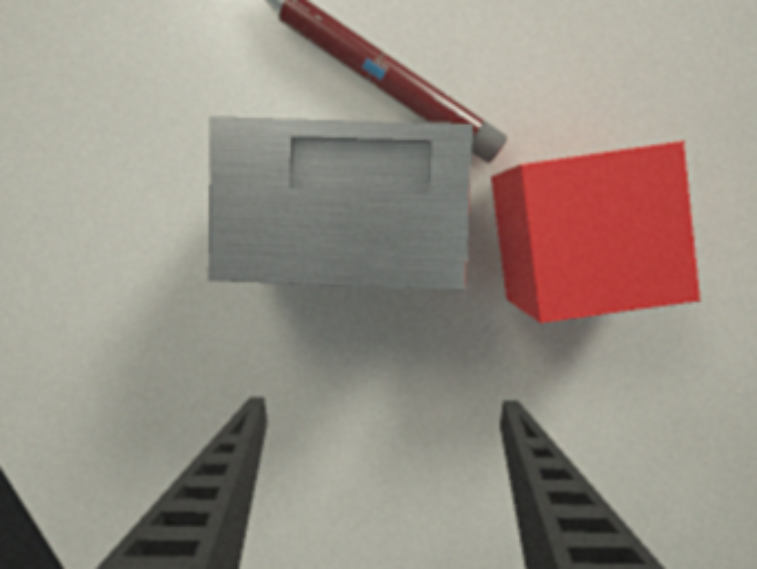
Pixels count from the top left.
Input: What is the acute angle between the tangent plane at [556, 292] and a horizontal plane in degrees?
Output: 0°
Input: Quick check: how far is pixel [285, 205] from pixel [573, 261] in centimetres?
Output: 11 centimetres
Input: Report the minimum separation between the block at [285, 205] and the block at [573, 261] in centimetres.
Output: 2 centimetres
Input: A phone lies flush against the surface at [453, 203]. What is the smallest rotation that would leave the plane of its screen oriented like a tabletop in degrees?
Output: 0°
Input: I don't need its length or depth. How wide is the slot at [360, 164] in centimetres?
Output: 2 centimetres
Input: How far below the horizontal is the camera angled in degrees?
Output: 83°
